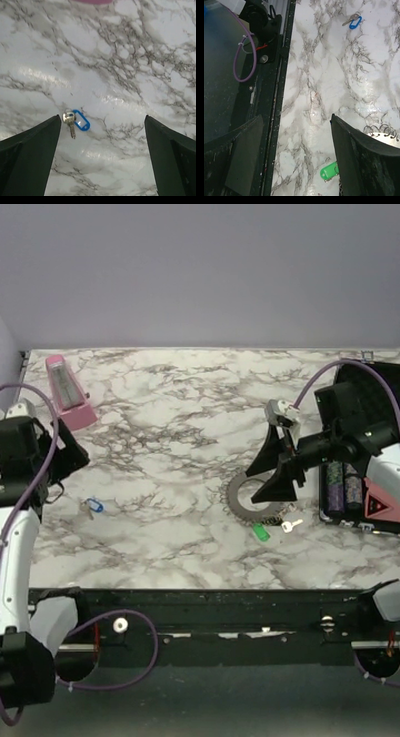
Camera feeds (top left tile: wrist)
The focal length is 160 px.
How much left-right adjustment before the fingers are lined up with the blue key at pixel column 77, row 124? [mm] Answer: 55 millimeters to the left
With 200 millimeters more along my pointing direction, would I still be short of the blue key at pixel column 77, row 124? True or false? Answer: False
